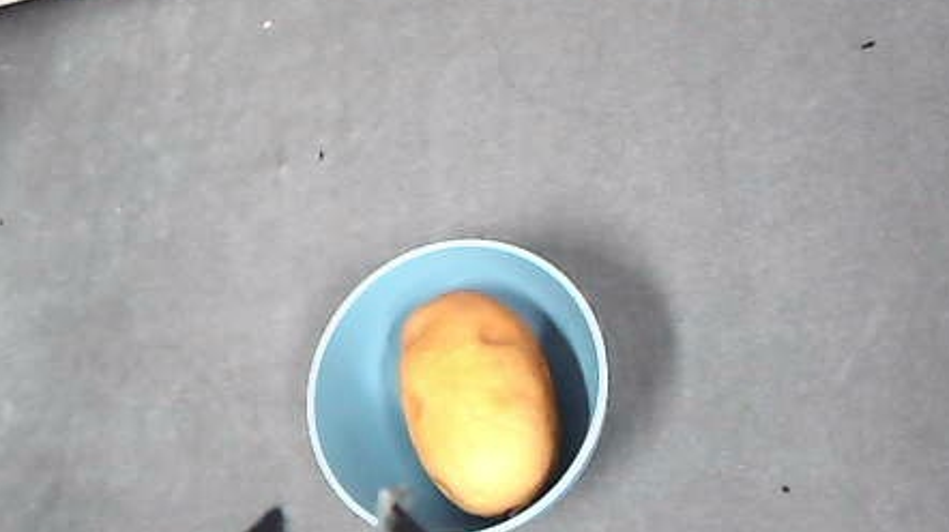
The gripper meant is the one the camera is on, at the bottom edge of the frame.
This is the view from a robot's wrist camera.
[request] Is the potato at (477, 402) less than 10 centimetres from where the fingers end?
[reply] no
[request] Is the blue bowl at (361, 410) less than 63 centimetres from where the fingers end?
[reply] yes
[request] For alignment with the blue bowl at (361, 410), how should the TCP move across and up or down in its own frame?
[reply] right 0.9 centimetres / down 10.4 centimetres
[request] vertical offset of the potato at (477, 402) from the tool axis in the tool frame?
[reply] down 7.7 centimetres
